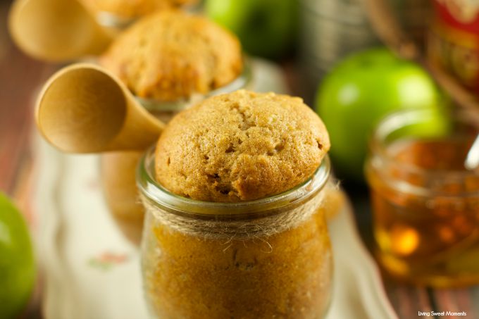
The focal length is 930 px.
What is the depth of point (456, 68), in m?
0.569
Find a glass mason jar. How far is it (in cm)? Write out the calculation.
Pixel: (129, 160)
Opposite edges: (110, 210), (245, 58)
Span in the image = √((245 − 110)² + (210 − 58)²) = 203 px
Physical span ≈ 9.3 cm
Distance = focal length × physical span ÷ span in the image = 930 × 9.3 ÷ 203 = 42.6 cm
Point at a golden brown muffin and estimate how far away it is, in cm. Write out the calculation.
Pixel: (240, 148)
Opposite edges: (156, 162), (326, 132)
Span in the image = √((326 − 156)² + (162 − 132)²) = 173 px
Physical span ≈ 6.3 cm
Distance = focal length × physical span ÷ span in the image = 930 × 6.3 ÷ 173 = 33.9 cm
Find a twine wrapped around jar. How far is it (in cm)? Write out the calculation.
Pixel: (234, 212)
Opposite edges: (144, 206), (327, 203)
Span in the image = √((327 − 144)² + (206 − 203)²) = 183 px
Physical span ≈ 6.6 cm
Distance = focal length × physical span ÷ span in the image = 930 × 6.6 ÷ 183 = 33.5 cm
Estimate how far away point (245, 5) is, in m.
0.684
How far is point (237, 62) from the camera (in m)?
0.428
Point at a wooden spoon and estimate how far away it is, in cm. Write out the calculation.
Pixel: (93, 113)
Opposite edges: (39, 96), (159, 134)
Span in the image = √((159 − 39)² + (134 − 96)²) = 126 px
Physical span ≈ 4.9 cm
Distance = focal length × physical span ÷ span in the image = 930 × 4.9 ÷ 126 = 36.2 cm
